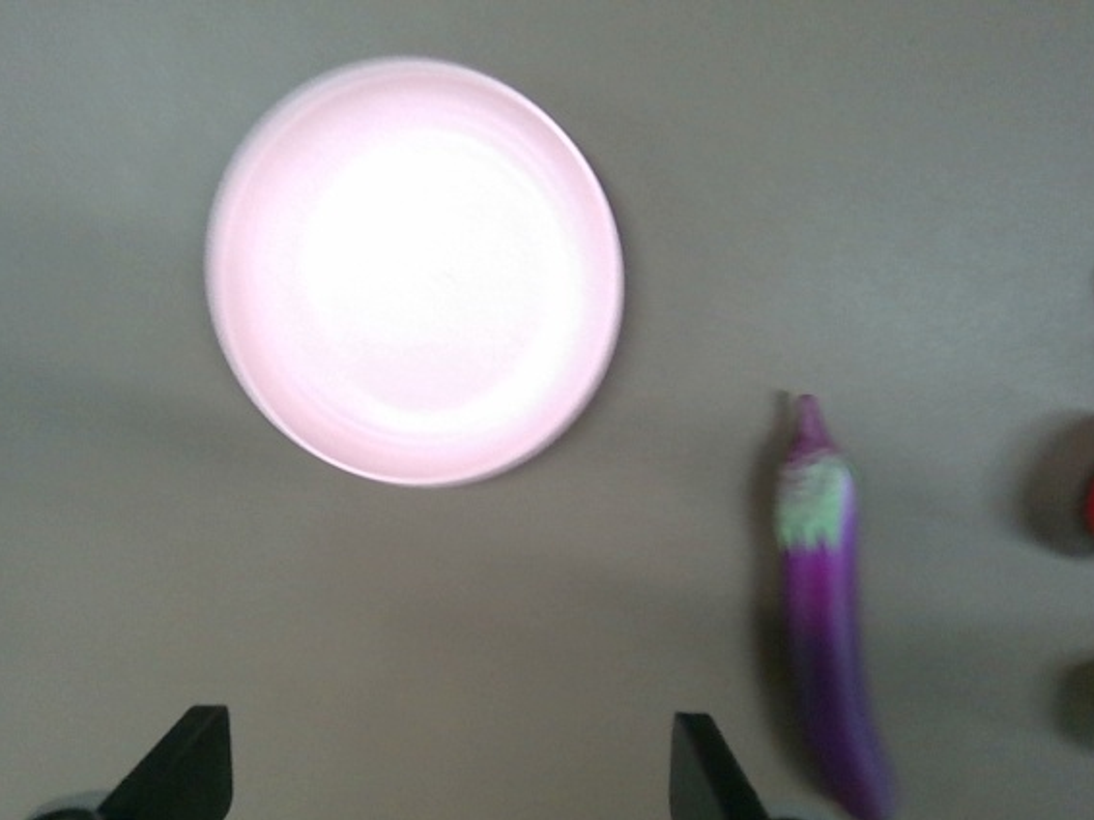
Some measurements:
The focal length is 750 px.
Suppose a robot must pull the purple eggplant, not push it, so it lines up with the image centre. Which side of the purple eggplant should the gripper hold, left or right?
left
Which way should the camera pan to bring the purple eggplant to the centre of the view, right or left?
right
